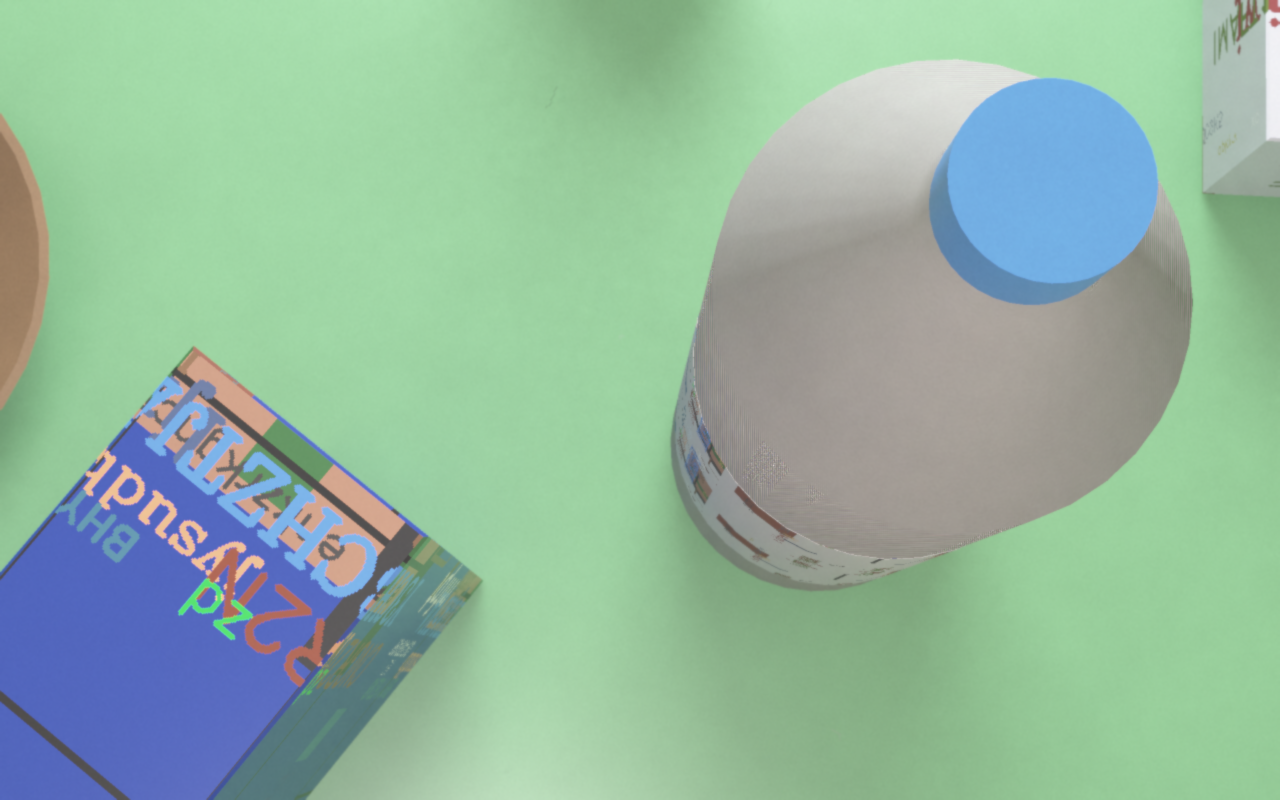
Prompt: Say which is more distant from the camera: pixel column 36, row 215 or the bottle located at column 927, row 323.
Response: Pixel column 36, row 215, by depth.

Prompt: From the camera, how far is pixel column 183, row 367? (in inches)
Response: Estimated at 15.6 in.

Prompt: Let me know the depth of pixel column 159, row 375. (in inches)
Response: It's 22.7 in away.

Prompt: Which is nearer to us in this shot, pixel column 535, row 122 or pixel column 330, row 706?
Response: The nearer one is pixel column 330, row 706.

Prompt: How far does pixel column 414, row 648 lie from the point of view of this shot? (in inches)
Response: Approximately 20.8 in.

